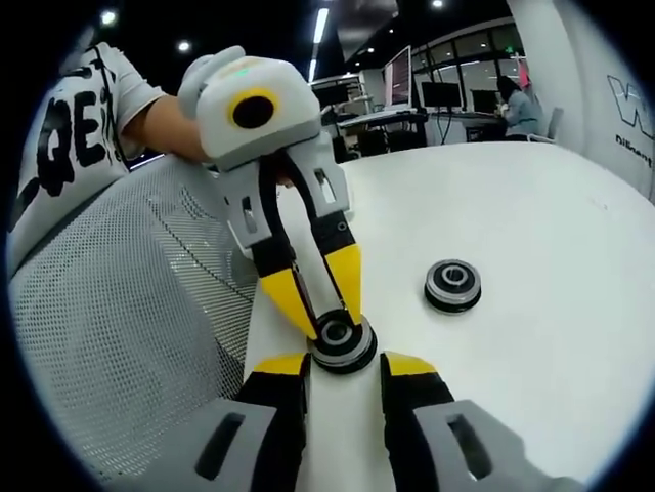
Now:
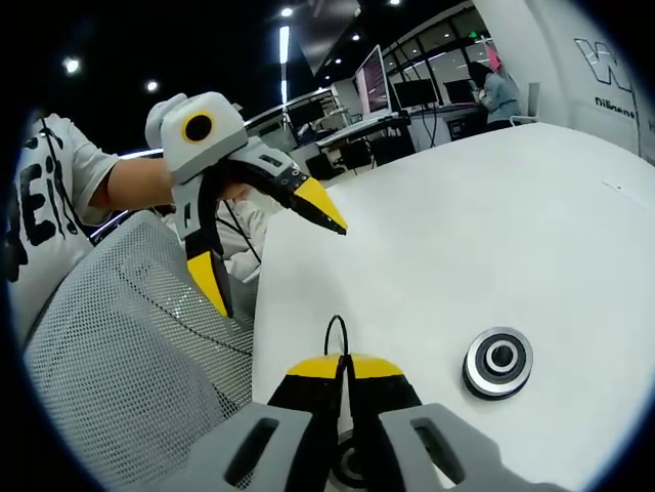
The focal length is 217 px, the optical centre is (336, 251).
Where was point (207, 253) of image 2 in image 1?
moved
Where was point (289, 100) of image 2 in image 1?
[315, 80]
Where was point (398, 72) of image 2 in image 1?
[428, 71]
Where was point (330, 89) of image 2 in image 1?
[357, 76]
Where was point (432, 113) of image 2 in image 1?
[449, 116]
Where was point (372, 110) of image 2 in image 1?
[393, 102]
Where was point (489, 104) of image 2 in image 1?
[510, 118]
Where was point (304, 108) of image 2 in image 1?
[329, 89]
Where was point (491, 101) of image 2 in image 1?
[512, 116]
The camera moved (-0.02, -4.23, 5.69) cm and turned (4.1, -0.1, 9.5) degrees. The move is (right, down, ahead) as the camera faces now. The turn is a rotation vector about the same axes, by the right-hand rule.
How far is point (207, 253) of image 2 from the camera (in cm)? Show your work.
Match in image 1: it moved, so can't triangulate
Depth ≈ 12.9 cm
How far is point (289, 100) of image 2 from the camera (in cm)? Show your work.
Match in image 1: (315, 80)
Lens distortion: too large to triangulate
Depth ≈ 391.3 cm
